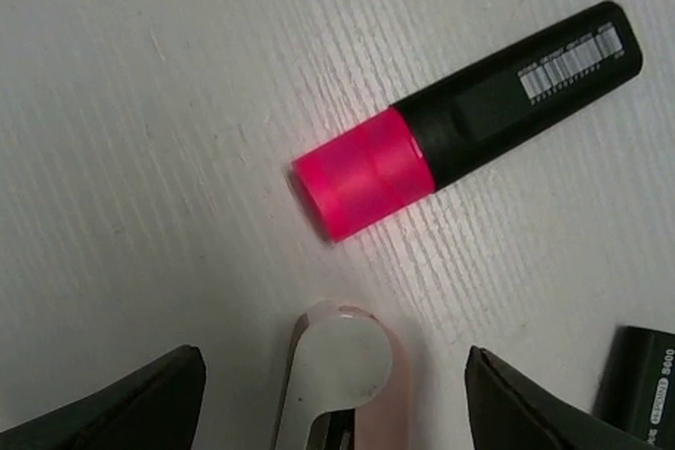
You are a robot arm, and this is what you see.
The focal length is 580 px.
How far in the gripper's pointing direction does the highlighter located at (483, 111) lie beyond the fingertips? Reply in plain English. Estimated 5.9 centimetres.
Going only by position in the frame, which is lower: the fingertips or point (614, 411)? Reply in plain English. In the frame, point (614, 411) appears lower than the fingertips.
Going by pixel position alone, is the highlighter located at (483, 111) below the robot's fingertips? No.
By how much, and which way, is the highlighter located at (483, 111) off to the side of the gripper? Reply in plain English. From here, 4.1 centimetres right.
